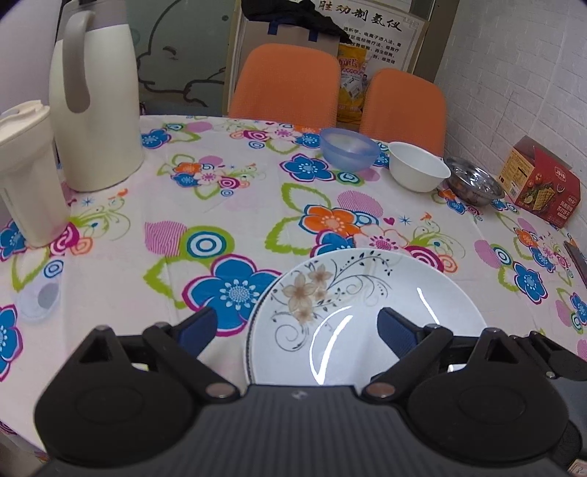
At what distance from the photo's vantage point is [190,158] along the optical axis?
1.192 ft

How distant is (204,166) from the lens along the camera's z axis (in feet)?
1.167

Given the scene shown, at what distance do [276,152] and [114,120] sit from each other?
25.1cm

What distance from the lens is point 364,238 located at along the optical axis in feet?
1.000

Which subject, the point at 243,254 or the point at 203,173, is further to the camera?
the point at 203,173

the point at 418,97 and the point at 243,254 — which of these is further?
the point at 418,97

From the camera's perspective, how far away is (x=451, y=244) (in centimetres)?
33.3

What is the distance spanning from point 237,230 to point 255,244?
0.089 ft

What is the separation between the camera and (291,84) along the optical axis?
0.813m

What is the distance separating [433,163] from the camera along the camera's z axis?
434 millimetres

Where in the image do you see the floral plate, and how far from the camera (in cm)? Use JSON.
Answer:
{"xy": [363, 316], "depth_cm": 20.0}

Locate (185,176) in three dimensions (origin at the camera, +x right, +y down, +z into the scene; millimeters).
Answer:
(-155, -89, 330)

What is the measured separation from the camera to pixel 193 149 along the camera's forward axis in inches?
15.19

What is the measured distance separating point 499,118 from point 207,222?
42.64 inches

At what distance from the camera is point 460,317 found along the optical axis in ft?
0.588

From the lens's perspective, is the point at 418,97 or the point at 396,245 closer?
the point at 396,245

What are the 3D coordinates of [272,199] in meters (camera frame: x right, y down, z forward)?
(-0.037, -0.053, 0.325)

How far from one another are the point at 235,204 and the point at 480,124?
3.588 feet
